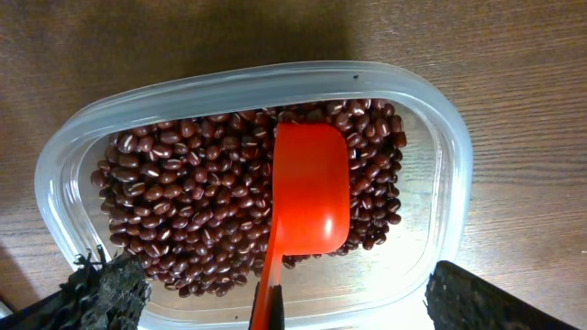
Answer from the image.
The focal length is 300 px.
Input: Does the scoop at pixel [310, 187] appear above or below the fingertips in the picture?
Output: In the picture, the scoop at pixel [310, 187] is above the fingertips.
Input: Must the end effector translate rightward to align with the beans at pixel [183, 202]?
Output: no
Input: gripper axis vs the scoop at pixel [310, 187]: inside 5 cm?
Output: yes
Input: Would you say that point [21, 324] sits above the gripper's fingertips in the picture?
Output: No.
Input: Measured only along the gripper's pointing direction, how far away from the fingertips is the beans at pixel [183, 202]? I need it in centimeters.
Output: Counting only the direction the gripper points, the beans at pixel [183, 202] is ahead of the jaw tips by 3.8 cm.
